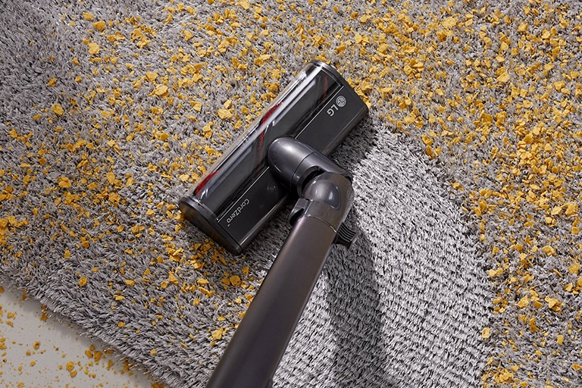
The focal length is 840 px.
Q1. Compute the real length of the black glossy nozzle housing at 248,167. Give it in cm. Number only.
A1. 25.0

